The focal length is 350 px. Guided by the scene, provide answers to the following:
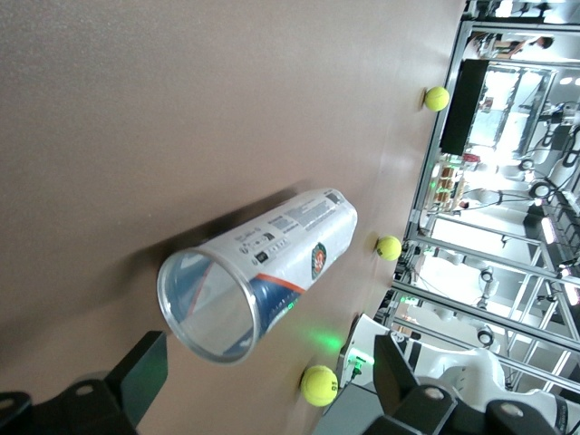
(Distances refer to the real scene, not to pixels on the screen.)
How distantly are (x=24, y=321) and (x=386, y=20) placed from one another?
545mm

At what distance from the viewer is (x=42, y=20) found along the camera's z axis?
0.129 metres

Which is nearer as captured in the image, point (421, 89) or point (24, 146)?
point (24, 146)

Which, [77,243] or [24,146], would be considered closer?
[24,146]

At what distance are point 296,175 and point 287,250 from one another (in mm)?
146

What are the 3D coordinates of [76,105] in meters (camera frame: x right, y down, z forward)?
(-0.092, -0.049, 0.148)

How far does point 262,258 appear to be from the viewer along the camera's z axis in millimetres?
219

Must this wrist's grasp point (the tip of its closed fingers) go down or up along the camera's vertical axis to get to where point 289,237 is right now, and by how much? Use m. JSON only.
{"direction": "up", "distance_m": 0.051}

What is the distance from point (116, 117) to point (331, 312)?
1.960 ft

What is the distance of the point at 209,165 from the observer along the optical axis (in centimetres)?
23.9

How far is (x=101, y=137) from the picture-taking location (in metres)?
0.162

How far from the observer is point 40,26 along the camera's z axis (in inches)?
5.09

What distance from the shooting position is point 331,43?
358 mm

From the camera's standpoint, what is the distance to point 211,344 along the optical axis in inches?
8.73

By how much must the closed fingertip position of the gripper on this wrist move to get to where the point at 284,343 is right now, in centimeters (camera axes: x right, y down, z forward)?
(-0.2, 10.5, 31.9)

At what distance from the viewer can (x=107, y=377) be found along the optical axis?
0.117 meters

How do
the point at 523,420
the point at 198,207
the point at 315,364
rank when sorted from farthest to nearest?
the point at 315,364 → the point at 198,207 → the point at 523,420

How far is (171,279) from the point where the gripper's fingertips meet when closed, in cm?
9.1

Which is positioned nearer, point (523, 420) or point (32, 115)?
point (523, 420)

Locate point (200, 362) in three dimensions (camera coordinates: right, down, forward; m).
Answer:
(-0.079, 0.120, 0.298)

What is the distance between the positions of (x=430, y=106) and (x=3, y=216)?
1.089 metres

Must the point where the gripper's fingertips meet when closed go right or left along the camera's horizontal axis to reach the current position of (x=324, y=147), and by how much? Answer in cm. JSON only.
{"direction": "right", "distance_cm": 4.9}

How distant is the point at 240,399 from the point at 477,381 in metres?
0.708

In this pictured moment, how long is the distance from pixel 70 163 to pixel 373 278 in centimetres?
102.2

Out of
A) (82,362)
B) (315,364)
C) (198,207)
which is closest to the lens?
(82,362)

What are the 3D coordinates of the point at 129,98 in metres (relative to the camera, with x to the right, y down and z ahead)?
(-0.080, -0.060, 0.170)

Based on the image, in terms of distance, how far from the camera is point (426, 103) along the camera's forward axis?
3.407ft
